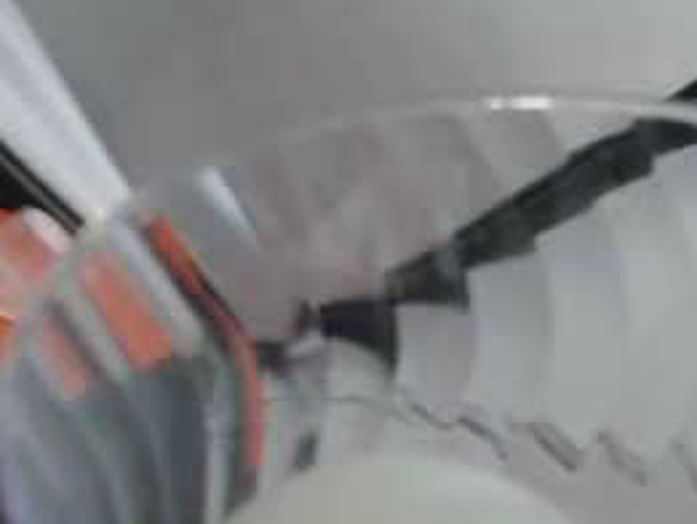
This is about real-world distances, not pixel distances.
The direct distance between the point at (369, 84) and the point at (540, 62) works out to 9.2cm.
The point at (474, 46) lies at roughly 88.7cm from the camera.
The distance from the camera to the point at (540, 62) is 87.7cm.
